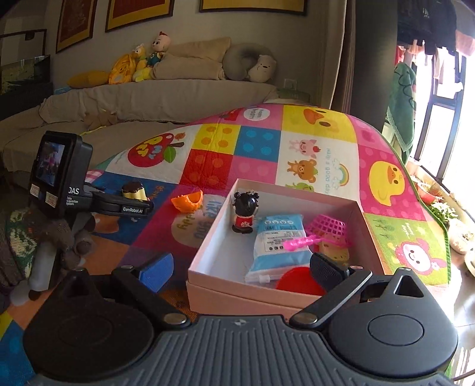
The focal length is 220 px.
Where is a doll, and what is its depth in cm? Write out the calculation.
Position in the image: (246, 204)
Edge pixels: (244, 233), (245, 192)
Apparent span = sqrt((245 - 244)^2 + (233 - 192)^2) = 41 px
Physical span ≈ 6.2 cm
Depth = focal length * physical span / apparent span = 220 * 6.2 / 41 = 33.3 cm
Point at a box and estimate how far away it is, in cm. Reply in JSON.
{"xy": [216, 287], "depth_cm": 18.6}
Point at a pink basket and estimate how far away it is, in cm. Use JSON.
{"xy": [332, 229], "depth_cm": 28.4}
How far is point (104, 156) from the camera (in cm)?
78.2
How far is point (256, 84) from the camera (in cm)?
110.5
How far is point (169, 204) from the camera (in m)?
0.386
